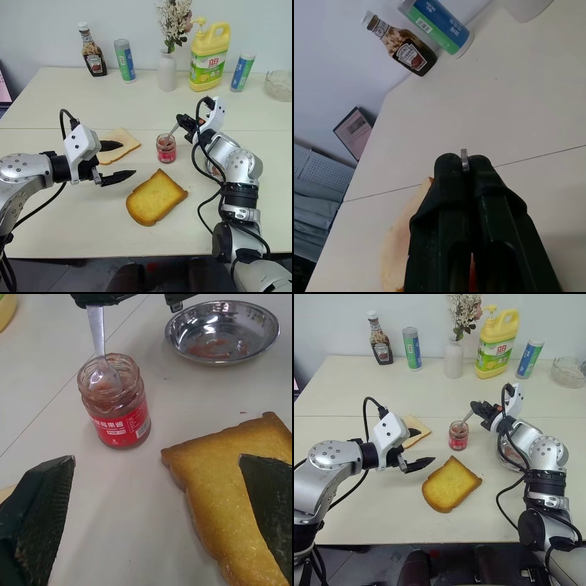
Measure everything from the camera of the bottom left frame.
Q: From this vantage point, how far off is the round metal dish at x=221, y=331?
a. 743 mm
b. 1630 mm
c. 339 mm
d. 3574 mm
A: c
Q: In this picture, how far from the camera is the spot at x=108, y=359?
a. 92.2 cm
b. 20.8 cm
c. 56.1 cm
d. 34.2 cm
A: b
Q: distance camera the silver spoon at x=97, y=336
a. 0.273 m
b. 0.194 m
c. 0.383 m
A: b
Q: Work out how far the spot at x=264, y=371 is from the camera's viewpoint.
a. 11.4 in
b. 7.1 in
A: a
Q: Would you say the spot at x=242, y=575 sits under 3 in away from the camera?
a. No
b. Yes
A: a
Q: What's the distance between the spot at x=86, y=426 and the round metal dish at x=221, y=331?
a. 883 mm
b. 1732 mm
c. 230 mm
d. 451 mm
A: c
